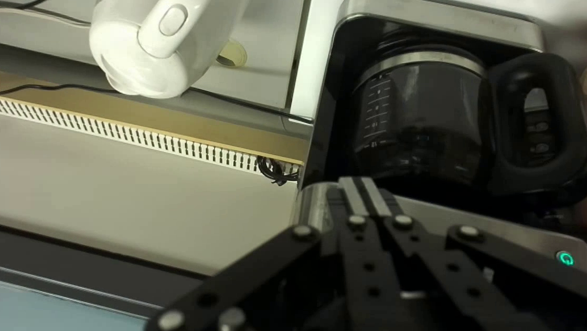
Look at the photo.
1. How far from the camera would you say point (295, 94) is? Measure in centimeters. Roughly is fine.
Somewhere near 57 centimeters.
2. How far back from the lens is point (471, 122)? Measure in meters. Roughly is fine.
Roughly 0.33 meters.
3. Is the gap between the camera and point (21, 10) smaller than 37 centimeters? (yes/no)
No.
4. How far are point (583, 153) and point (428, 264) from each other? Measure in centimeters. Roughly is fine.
I'd say 24 centimeters.
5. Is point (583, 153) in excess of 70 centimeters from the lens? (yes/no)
No.
